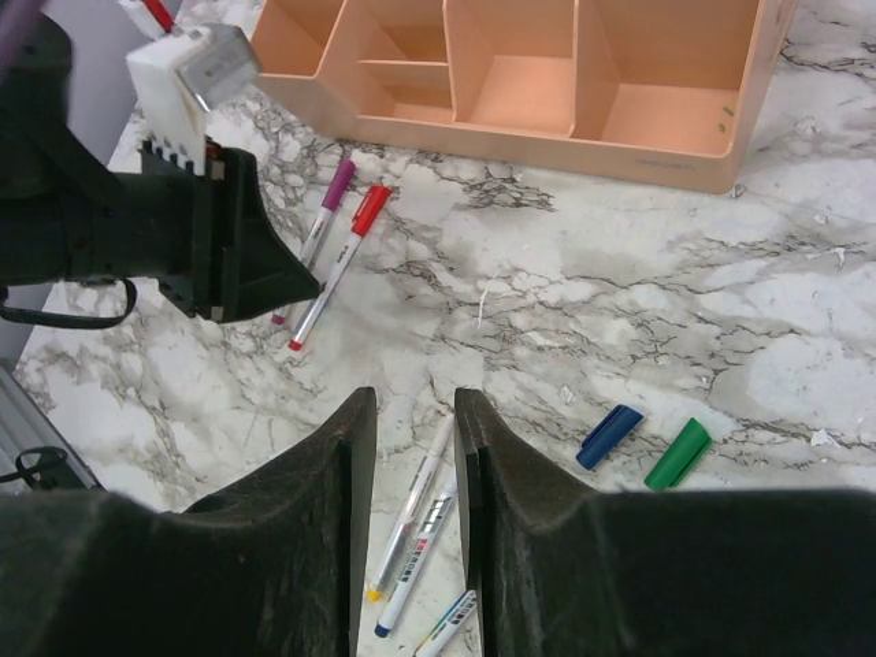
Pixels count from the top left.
<question>Hit the green cap @ (691, 444) from its left side, as seen in the image: would it move toward the picture's middle?</question>
<answer>no</answer>
<question>Viewed in portrait after an anticlockwise quarter-turn, does the blue cap @ (619, 423) lie toward the top or bottom?</question>
<answer>top</answer>
<question>Taking x to grow rightward, would the offset dx = x_object - x_centre for the blue cap @ (619, 423) be positive or negative?</question>
<answer>positive</answer>
